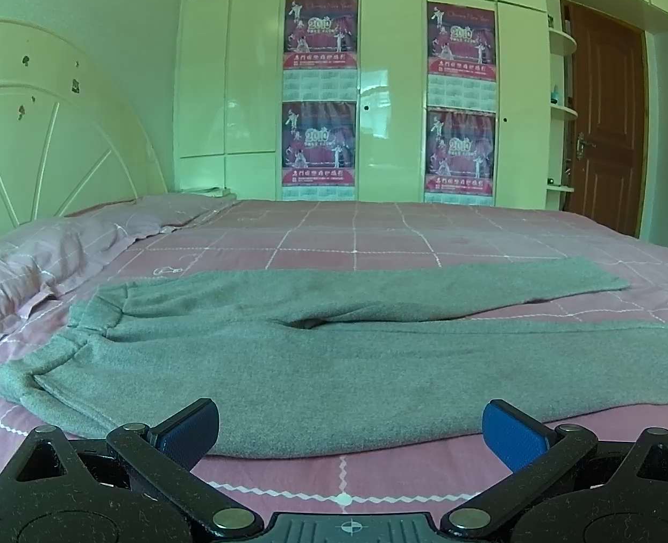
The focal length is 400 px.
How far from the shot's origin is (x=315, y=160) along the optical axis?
80.95 inches

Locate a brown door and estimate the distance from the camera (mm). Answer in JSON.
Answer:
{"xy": [608, 117], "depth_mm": 2287}

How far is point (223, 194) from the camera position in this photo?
6.476 feet

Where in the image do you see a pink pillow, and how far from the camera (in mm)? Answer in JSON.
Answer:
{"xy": [3, 284], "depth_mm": 476}

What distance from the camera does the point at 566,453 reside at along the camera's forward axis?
0.074 m

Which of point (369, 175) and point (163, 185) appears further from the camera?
point (369, 175)

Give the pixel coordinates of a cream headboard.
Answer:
[14, 133]

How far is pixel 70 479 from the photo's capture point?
61 mm

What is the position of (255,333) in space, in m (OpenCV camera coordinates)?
(-0.078, 0.061, 0.394)

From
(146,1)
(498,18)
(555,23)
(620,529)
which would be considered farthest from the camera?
(555,23)

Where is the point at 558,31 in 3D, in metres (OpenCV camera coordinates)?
(1.286, -1.457, 1.807)

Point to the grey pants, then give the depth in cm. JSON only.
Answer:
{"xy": [299, 354], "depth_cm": 36.3}

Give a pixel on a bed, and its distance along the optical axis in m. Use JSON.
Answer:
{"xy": [406, 235], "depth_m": 0.874}

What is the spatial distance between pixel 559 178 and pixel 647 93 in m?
1.173

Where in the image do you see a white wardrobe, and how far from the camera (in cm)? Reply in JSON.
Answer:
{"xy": [396, 69], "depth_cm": 190.8}

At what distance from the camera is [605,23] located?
2.066m

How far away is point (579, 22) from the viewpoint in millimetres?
2085

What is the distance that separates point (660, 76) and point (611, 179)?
41.48 inches

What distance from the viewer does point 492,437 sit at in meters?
0.120

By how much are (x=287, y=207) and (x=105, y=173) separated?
0.715 m

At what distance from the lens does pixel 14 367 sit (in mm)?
270

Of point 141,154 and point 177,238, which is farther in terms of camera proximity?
point 141,154

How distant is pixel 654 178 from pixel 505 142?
64.76 inches
